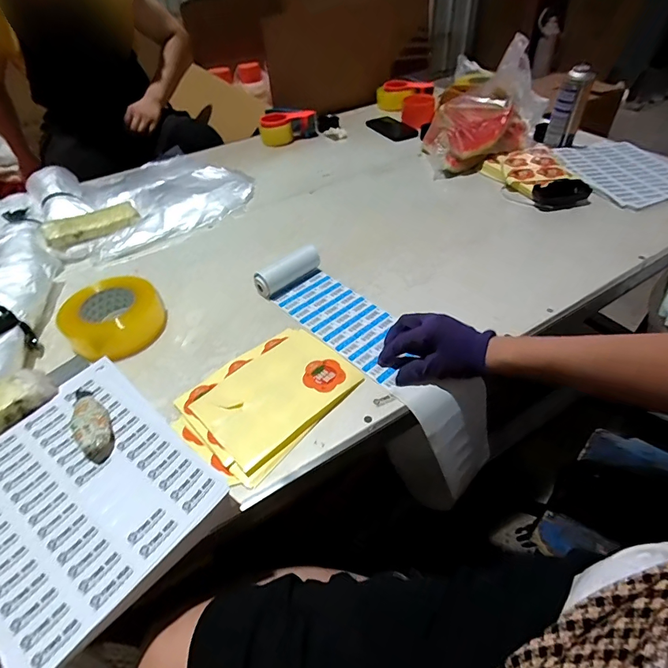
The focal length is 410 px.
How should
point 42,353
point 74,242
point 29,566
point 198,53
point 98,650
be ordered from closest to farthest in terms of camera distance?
point 29,566 < point 98,650 < point 42,353 < point 74,242 < point 198,53

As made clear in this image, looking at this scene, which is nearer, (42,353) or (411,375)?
(411,375)

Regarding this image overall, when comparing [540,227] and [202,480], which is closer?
[202,480]

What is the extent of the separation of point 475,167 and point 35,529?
1007mm

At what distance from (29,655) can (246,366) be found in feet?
1.096

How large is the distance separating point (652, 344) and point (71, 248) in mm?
903

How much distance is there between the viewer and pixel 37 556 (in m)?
0.367

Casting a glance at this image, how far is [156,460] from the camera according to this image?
0.427 metres

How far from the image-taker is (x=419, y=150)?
101.9 centimetres

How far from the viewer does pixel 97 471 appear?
42.2cm

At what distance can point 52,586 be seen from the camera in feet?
1.144

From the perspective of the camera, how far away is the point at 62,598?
342mm

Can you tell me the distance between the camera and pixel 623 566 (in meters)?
0.359

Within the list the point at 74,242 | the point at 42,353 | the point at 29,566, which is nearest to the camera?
the point at 29,566

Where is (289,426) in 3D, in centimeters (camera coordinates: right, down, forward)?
(-5.3, 10.8, 47.8)

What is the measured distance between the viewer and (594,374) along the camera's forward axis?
0.444 meters

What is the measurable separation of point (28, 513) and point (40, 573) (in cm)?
6.5

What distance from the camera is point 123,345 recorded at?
1.946 feet

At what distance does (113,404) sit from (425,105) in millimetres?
1108

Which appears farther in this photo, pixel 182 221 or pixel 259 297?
pixel 182 221

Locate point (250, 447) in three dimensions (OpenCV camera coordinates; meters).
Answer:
(-0.095, 0.129, 0.462)

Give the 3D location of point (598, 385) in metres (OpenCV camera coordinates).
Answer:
(0.293, 0.057, 0.449)

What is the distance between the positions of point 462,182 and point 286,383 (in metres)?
0.661
